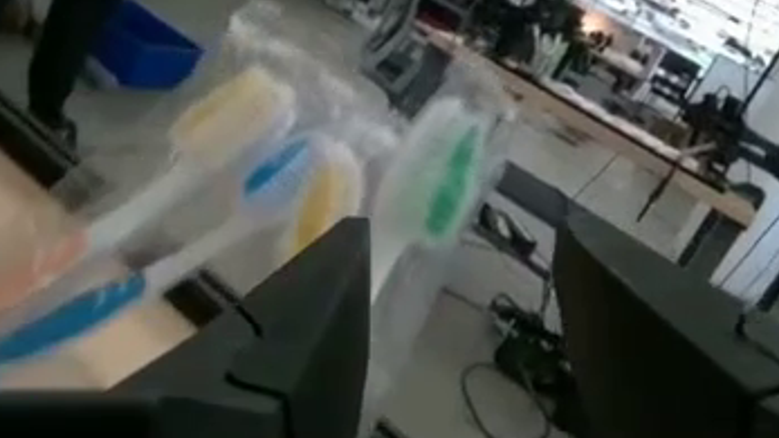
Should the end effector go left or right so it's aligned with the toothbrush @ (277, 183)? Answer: left
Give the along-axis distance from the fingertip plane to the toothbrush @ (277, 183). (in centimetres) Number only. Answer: 6.6
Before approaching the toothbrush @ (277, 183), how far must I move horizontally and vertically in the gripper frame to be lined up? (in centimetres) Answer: 3.9 left, 2.1 down
